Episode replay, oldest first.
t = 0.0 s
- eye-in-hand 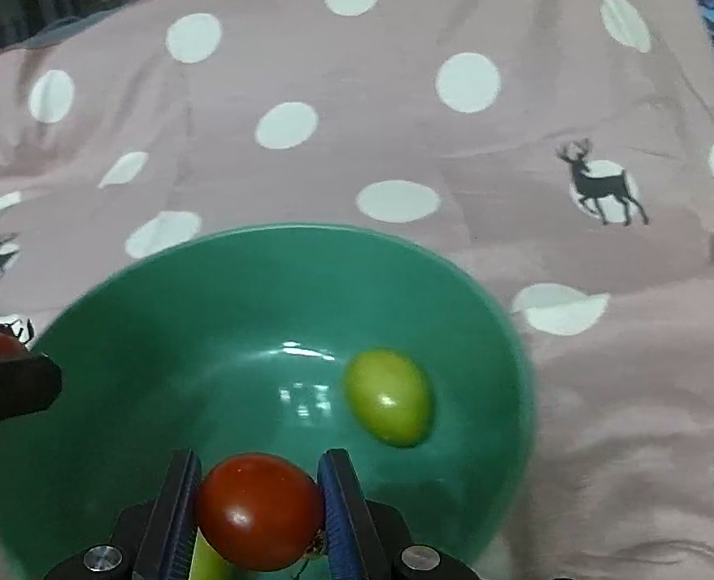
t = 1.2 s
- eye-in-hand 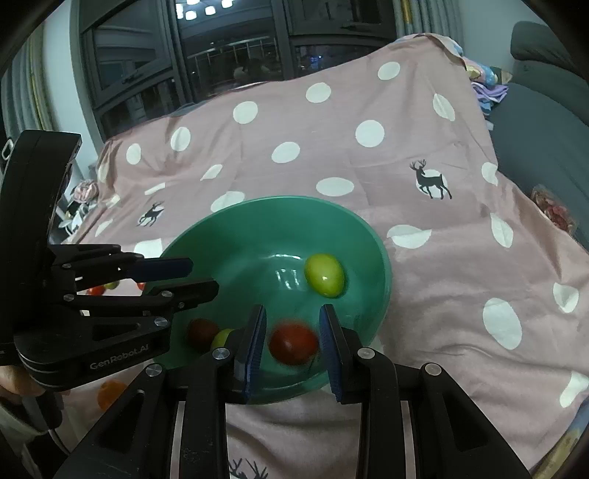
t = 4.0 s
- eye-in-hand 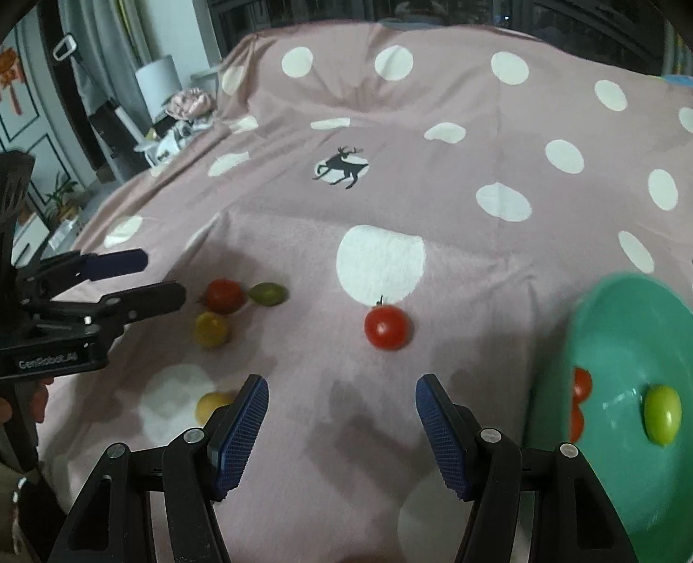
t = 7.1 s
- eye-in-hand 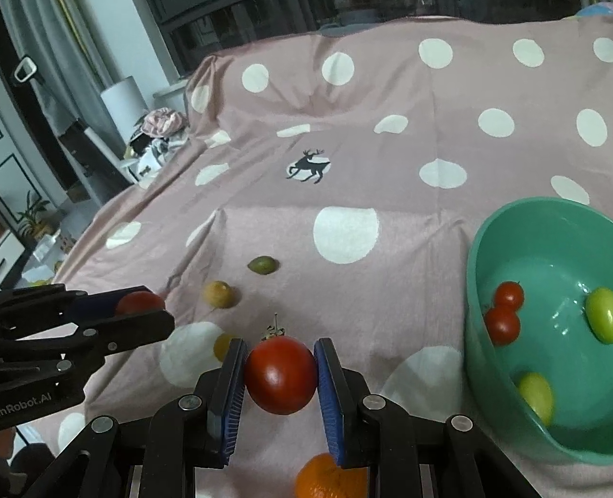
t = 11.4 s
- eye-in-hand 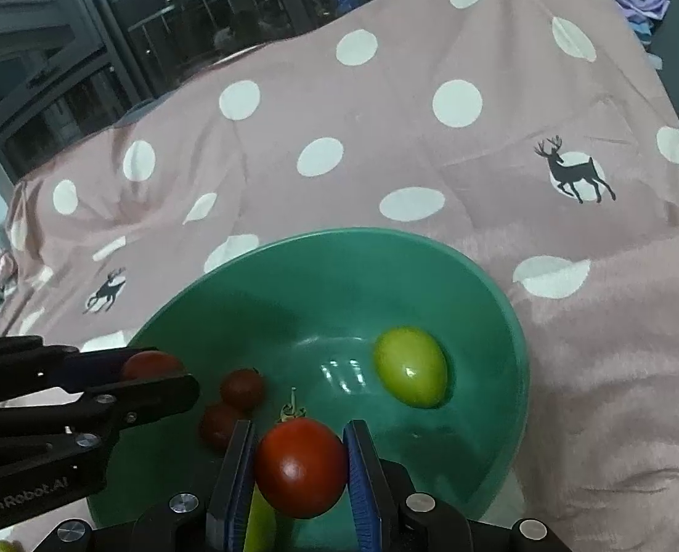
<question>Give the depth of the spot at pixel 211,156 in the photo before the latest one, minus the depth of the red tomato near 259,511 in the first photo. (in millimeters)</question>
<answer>463 mm</answer>
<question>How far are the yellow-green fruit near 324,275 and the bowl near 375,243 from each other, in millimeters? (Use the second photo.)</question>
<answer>~63 mm</answer>
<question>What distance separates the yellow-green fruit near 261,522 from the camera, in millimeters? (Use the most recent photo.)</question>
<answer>~143 mm</answer>
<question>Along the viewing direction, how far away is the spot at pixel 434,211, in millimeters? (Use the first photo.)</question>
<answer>~401 mm</answer>
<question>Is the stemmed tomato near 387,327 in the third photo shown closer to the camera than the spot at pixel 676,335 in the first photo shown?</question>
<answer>yes</answer>
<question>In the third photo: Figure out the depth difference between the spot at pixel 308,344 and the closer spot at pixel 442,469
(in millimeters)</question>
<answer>~124 mm</answer>
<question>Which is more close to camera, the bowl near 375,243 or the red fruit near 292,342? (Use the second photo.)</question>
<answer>the red fruit</answer>
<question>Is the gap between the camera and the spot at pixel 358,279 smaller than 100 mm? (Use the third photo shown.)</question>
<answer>no</answer>
